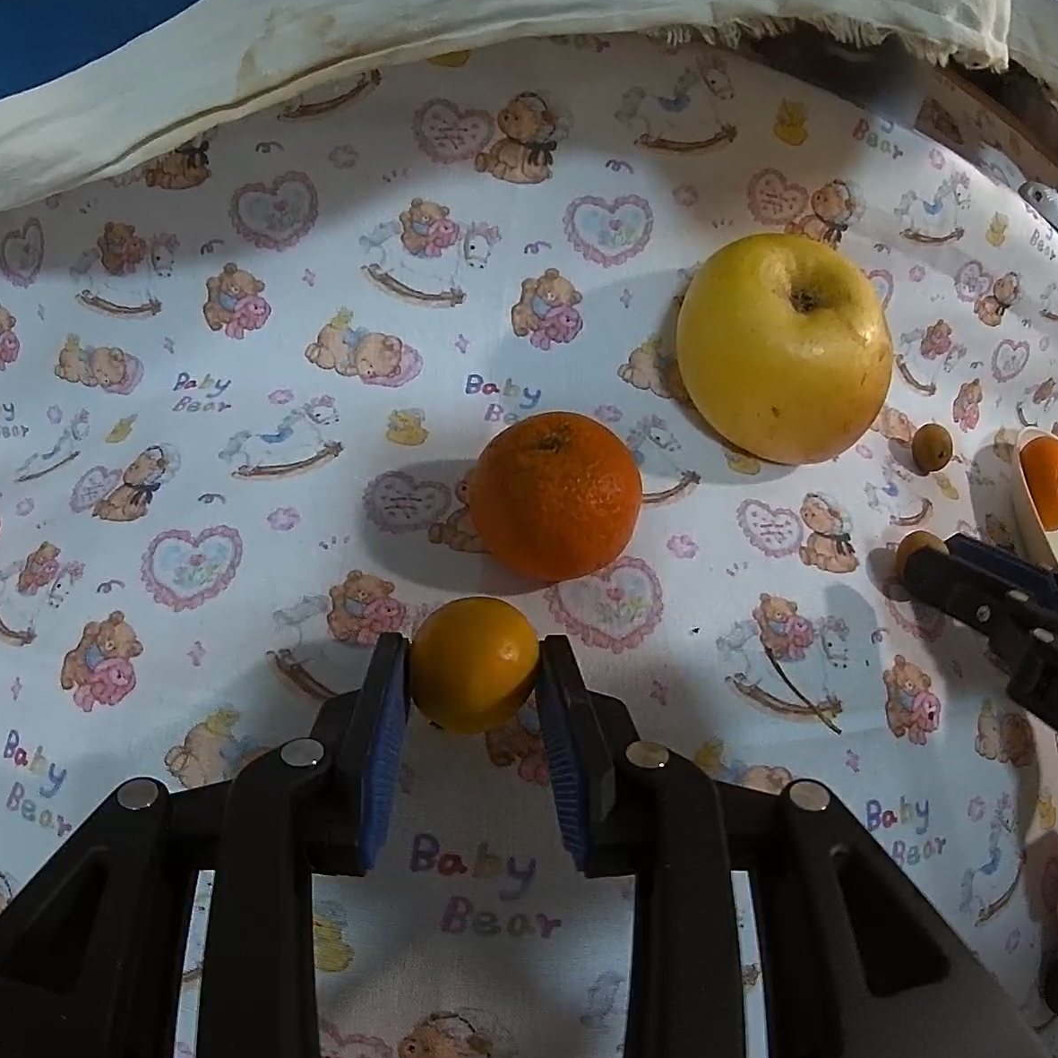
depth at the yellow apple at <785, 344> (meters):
0.148
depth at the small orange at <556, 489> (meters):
0.141
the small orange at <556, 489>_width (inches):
1.9
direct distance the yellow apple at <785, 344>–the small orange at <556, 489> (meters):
0.091
